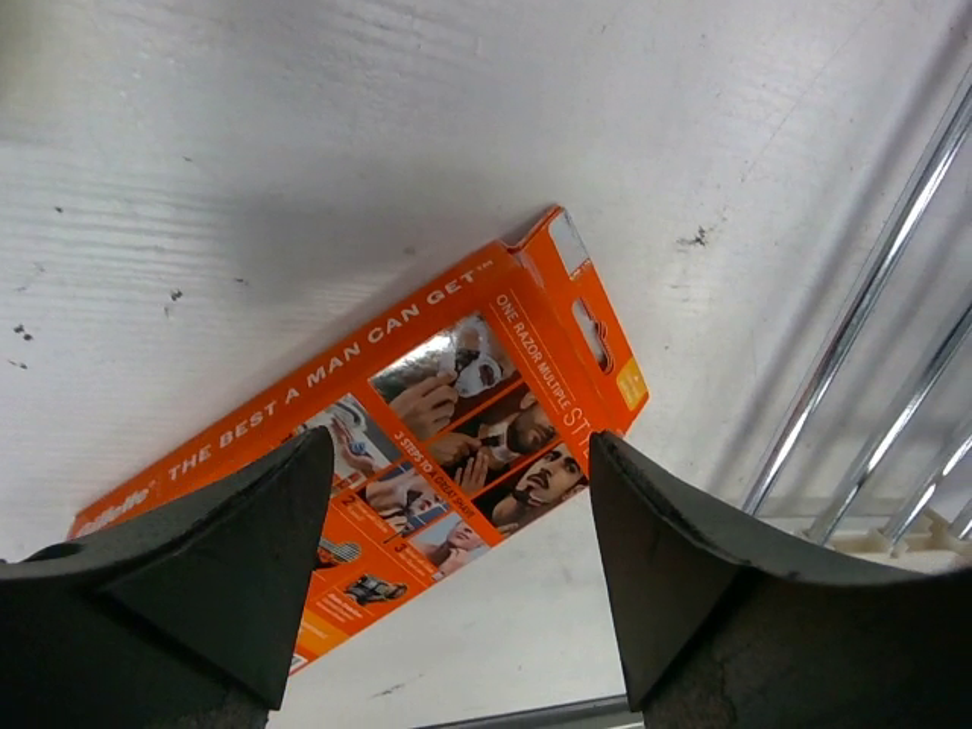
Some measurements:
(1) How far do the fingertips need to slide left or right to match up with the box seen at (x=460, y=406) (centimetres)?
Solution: Left: 0.3 cm
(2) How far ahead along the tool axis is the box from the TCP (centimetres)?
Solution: 3.4 cm
